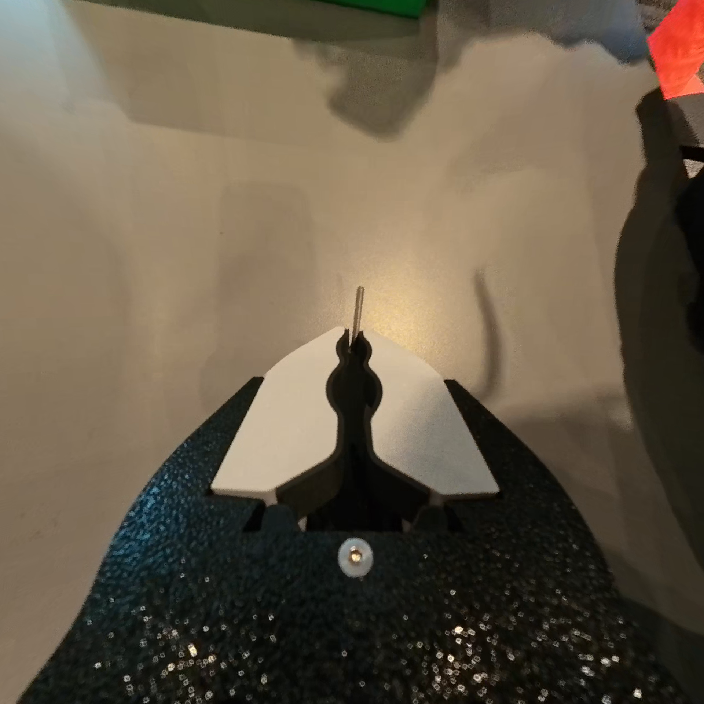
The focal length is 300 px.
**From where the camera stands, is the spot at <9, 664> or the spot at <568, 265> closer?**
The spot at <9, 664>, it seems.

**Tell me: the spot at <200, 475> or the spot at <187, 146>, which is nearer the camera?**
The spot at <200, 475> is nearer.

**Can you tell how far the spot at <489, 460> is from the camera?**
Its depth is about 0.071 meters.

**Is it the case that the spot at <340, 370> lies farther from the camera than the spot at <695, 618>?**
No

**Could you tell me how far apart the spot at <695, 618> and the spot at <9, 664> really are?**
Somewhere around 0.272 meters.

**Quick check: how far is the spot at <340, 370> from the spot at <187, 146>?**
Estimated: 0.167 meters.

